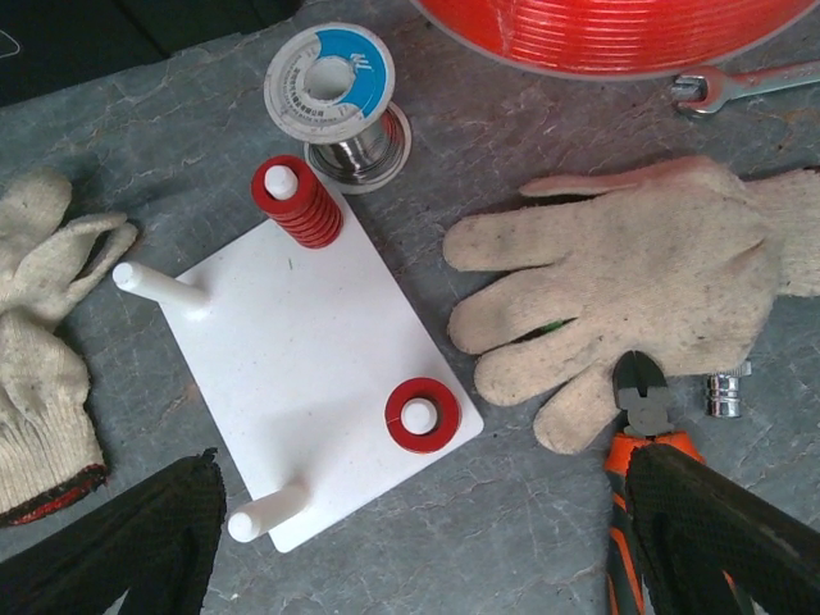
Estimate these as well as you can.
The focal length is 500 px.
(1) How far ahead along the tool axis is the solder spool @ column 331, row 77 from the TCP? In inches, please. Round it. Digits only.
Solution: 8
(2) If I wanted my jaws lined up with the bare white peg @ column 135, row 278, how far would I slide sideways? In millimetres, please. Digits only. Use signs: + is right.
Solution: -123
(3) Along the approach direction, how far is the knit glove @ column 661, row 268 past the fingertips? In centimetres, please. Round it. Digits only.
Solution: 14
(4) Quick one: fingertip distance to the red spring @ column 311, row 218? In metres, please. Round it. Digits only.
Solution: 0.17
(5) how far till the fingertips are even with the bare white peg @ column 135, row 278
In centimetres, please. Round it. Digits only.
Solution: 13
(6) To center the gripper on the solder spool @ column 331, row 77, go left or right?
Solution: left
